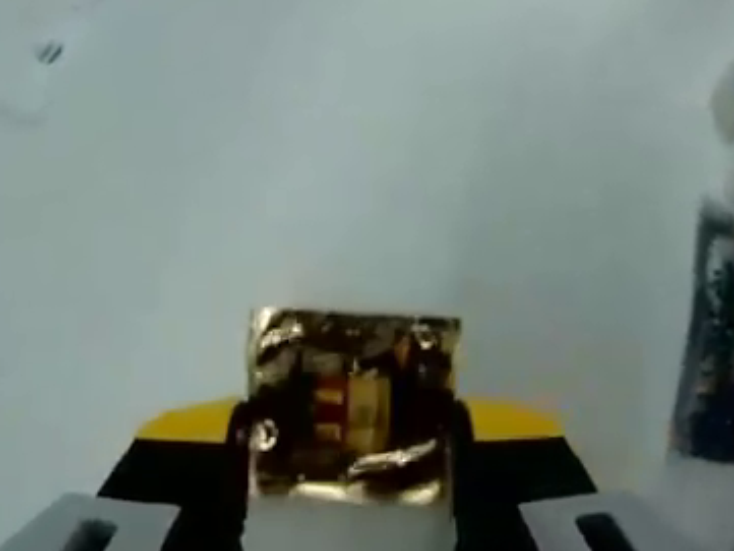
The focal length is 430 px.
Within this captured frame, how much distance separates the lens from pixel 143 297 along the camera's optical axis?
0.457 ft

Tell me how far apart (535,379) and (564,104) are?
0.121 meters

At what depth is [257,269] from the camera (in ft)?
0.476

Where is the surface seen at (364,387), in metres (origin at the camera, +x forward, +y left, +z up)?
(0.119, 0.000, -0.032)

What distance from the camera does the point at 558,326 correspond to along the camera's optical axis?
14.6cm

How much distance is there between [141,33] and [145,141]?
0.071 meters

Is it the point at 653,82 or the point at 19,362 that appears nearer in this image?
the point at 19,362

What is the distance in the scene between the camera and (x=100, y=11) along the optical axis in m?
0.176

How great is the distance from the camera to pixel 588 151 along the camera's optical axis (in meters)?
0.167

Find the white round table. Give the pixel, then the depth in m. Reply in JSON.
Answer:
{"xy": [281, 68], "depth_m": 0.168}

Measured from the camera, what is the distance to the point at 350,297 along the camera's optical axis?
145mm

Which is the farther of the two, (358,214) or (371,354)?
(358,214)

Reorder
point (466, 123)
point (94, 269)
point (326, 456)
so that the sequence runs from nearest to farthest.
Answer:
1. point (326, 456)
2. point (94, 269)
3. point (466, 123)

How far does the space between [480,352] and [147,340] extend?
0.114 meters

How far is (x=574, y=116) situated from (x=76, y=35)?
263 mm

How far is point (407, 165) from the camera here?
0.521 feet

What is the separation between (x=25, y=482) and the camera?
0.115m

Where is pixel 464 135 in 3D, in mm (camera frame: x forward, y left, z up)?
(164, -40, 55)

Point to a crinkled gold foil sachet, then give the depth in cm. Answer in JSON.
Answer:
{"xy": [352, 399], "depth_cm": 11.8}
